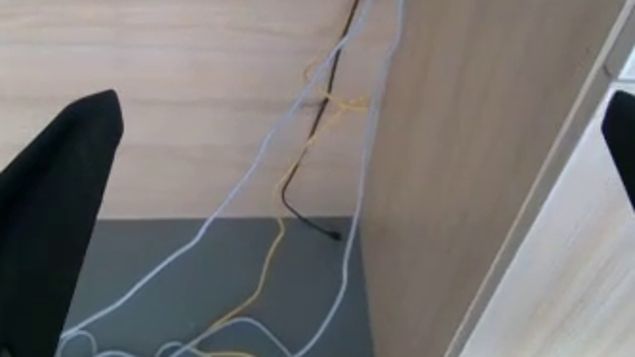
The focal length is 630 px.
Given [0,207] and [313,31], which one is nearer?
[0,207]

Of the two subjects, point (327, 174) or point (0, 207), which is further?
point (327, 174)

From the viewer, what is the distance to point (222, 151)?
1.04 meters

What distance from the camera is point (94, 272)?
1112 millimetres

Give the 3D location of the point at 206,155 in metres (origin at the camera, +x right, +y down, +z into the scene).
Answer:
(-0.186, -0.035, 1.047)

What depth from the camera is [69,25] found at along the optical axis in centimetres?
82.8

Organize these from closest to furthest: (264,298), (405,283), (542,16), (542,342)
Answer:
(542,16), (542,342), (405,283), (264,298)

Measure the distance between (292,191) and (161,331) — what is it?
1.046 ft

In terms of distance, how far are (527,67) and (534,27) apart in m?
0.03

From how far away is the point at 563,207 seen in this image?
1.546 ft

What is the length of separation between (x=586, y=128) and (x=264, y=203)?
795mm

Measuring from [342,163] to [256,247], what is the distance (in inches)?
8.63

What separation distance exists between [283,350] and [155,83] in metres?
0.47

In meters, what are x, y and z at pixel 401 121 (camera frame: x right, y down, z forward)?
(0.112, -0.075, 0.849)

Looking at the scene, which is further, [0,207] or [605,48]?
[605,48]

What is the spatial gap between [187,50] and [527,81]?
530mm

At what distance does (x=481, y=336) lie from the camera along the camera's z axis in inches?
24.36

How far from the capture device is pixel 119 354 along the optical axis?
1.02 meters

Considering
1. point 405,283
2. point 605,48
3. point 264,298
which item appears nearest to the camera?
point 605,48

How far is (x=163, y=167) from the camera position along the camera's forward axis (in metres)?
1.06

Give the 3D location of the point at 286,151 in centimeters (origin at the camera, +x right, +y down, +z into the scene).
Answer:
(-5.3, -4.1, 105.0)

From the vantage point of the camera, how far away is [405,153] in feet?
2.77

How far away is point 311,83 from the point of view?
0.93 metres
